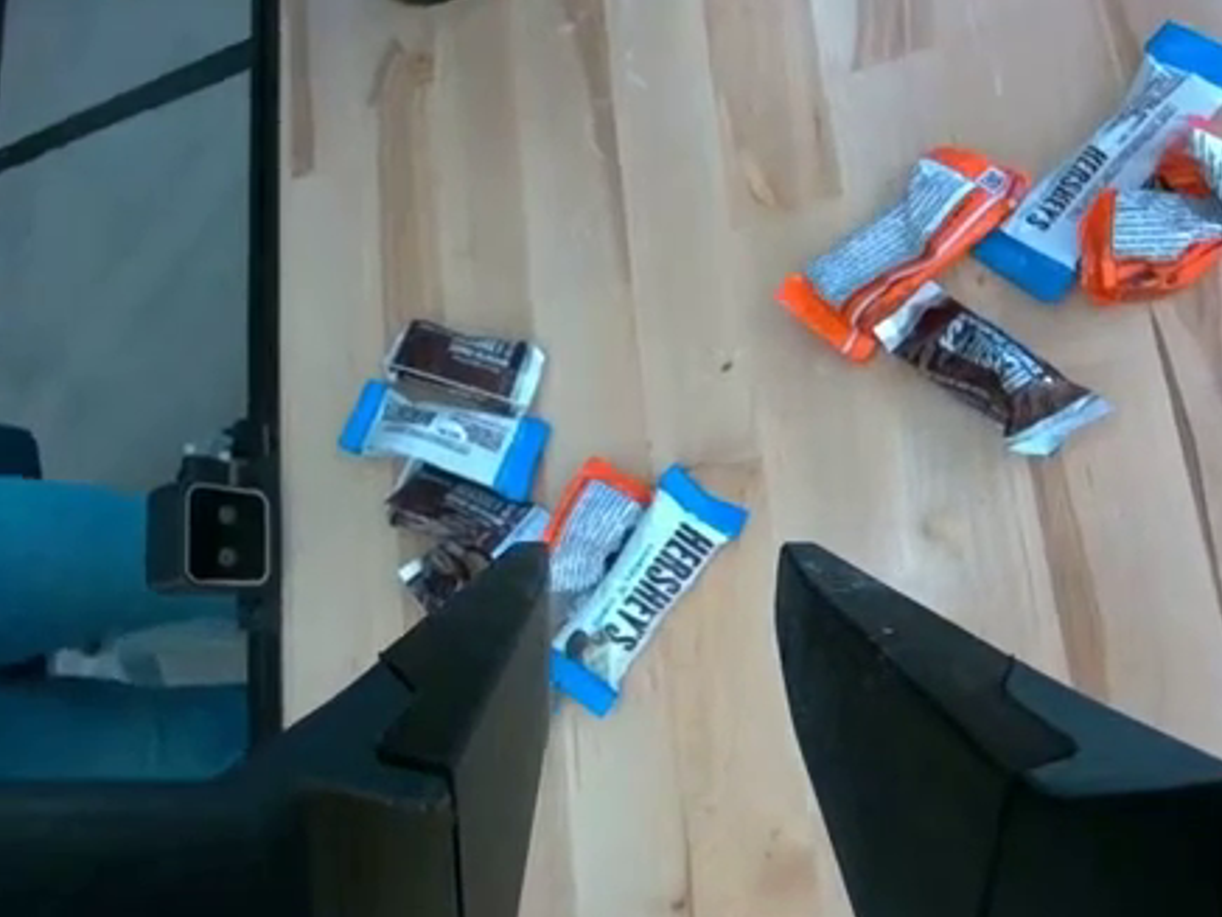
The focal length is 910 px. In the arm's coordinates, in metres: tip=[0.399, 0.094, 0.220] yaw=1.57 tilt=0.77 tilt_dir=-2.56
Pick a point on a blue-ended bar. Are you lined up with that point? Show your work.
Blue-ended bar: at (634, 584)
Going straight down, the gripper lands at: (948, 650)
Gap right in the picture ≈ -0.101 m
Gap up in the picture ≈ 0.024 m
Picture right, in the arm's axes = (cos(yaw), sin(yaw)) = (cos(1.57), sin(1.57)) = (0.001, 1.000)
Picture up, in the arm's axes = (-sin(yaw), cos(yaw)) = (-1.000, 0.001)
Move = gap right × picture right + gap up × picture up = -0.101 × (0.001, 1.000) + 0.024 × (-1.000, 0.001) = (-0.024, -0.101) m
New position = tip + move = (0.399, 0.094) + (-0.024, -0.101) = (0.375, -0.007) m
Length of the move = √((-0.024)² + (-0.101)²) = 0.104 m
Lined up (within 0.02 m)? 0.104 ≥ 0.02, so no
